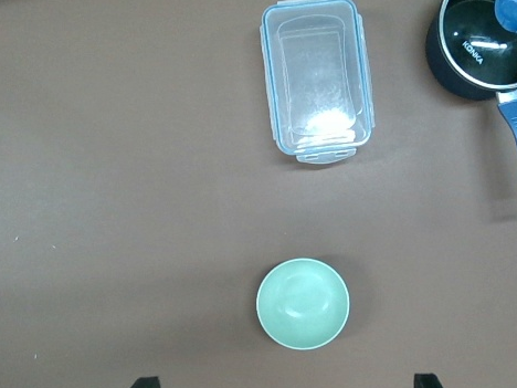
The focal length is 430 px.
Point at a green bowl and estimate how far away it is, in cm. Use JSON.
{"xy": [303, 296], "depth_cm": 66.3}
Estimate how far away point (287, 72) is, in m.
0.596
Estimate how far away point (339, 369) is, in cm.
67.5
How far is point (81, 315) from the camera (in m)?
0.665
